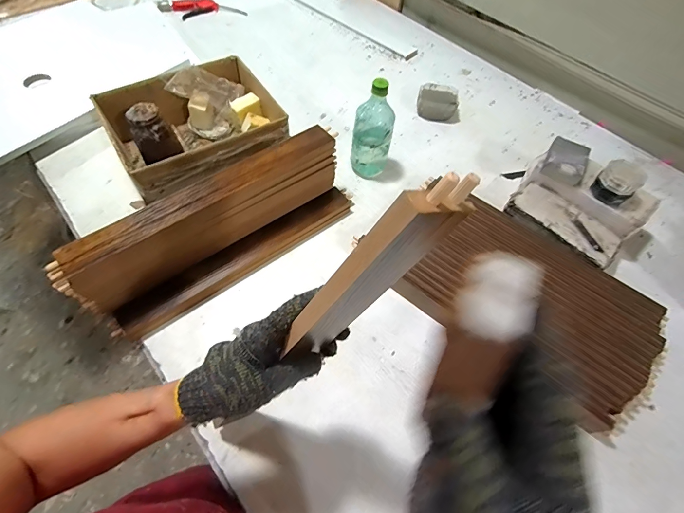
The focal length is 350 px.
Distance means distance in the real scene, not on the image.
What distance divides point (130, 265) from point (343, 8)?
3.865ft

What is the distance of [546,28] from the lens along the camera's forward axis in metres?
0.966

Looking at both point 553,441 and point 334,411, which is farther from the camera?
point 334,411

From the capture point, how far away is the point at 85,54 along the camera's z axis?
3.771ft

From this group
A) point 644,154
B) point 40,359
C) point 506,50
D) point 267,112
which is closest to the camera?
point 267,112

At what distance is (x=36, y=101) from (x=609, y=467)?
1751mm

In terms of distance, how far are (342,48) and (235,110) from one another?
493 mm

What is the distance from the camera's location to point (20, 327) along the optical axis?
4.716ft

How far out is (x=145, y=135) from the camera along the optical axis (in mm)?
632

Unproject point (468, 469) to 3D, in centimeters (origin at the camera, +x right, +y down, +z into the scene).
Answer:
(4.6, 7.8, 12.9)

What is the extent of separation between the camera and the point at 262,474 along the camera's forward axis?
0.495 meters

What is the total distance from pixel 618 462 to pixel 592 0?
1.029 metres

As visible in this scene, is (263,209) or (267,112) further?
(267,112)

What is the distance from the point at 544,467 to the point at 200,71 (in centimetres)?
87.5

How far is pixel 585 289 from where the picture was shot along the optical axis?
61.4cm

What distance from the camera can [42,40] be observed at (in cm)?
106.2

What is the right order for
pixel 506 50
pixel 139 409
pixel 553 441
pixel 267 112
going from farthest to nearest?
pixel 506 50
pixel 267 112
pixel 139 409
pixel 553 441

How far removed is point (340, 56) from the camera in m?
1.041

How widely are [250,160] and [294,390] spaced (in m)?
0.388

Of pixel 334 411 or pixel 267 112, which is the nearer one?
pixel 334 411

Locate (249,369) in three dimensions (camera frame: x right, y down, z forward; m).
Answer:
(-0.077, 0.094, 0.292)

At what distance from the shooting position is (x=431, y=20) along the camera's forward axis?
1.208 meters

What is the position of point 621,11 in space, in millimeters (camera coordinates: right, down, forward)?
(676, -593, 851)
